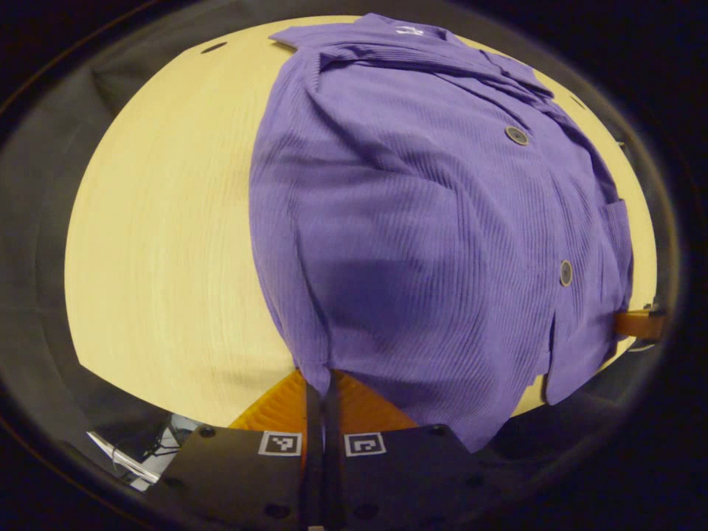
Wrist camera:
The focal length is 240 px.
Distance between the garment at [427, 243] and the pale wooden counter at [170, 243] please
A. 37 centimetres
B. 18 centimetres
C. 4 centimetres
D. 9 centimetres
B
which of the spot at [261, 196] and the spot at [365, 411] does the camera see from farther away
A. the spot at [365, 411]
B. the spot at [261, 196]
B
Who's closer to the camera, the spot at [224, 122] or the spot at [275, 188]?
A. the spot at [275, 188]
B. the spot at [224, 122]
A
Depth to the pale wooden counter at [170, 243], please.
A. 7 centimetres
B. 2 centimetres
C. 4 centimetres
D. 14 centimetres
D
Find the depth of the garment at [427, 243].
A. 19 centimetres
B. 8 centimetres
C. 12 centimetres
C
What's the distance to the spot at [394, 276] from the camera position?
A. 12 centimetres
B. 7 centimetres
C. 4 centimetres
A
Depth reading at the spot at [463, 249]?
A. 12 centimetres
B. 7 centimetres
A
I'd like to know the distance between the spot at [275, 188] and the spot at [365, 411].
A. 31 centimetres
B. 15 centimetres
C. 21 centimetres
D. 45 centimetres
B
